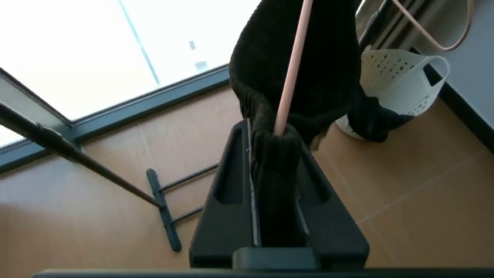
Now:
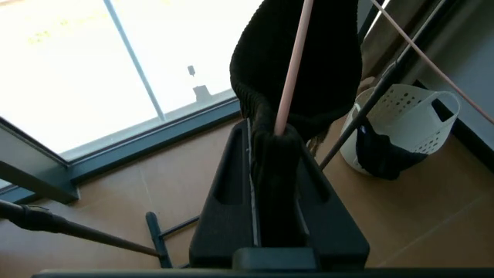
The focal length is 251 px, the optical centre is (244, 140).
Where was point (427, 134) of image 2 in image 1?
[417, 99]
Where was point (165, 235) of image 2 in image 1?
[165, 190]
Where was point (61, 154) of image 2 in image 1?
[65, 115]
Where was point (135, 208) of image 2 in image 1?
[136, 165]
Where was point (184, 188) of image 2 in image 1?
[182, 147]
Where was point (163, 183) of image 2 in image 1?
[163, 143]
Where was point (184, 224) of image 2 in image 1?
[184, 179]
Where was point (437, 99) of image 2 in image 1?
[428, 64]
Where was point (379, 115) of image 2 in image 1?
[373, 81]
